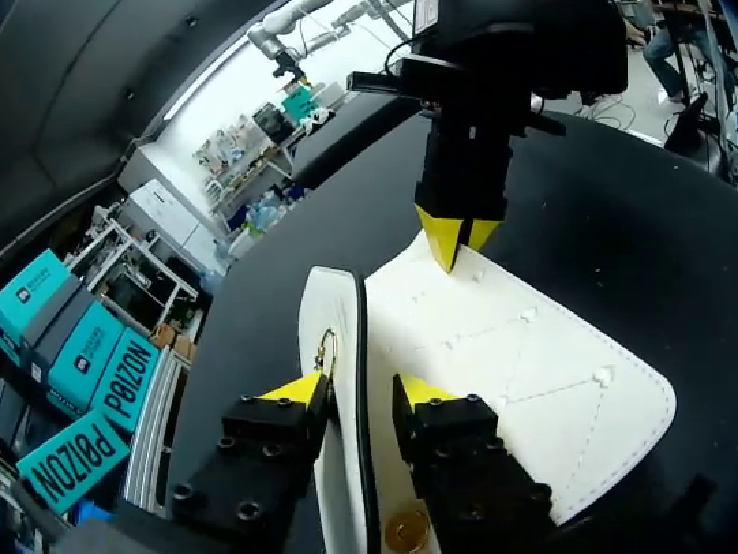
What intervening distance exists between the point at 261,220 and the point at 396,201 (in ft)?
11.737

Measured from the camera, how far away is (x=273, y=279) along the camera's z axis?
0.438 metres

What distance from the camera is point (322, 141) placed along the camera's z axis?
1.143m

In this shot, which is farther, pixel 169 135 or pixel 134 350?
pixel 169 135

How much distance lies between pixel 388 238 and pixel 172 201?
476.6cm

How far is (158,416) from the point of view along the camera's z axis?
0.586m

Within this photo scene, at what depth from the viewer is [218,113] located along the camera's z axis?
3.910m

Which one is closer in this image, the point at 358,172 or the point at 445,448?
the point at 445,448

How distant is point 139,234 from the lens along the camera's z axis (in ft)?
9.822

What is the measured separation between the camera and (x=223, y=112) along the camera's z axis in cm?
391.5

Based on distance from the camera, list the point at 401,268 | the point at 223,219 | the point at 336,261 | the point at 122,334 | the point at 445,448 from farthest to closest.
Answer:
the point at 223,219
the point at 122,334
the point at 336,261
the point at 401,268
the point at 445,448

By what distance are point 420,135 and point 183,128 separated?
5354 millimetres

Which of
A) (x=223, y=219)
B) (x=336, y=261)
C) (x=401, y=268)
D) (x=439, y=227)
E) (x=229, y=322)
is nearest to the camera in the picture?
(x=439, y=227)

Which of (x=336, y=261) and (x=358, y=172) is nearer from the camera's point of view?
(x=336, y=261)

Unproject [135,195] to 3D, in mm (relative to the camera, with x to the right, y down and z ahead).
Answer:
(-3293, -1143, 2978)

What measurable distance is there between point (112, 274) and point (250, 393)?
344.1cm

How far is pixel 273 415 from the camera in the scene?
0.078 metres

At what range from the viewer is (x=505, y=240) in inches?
7.86

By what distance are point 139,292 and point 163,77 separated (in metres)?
3.498

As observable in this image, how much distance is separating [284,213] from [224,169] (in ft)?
5.945

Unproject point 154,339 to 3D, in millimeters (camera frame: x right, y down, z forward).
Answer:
(-761, 226, 806)

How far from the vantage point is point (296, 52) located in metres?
0.985

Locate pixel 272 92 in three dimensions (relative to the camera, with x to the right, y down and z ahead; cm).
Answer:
(-159.4, -308.5, 390.5)
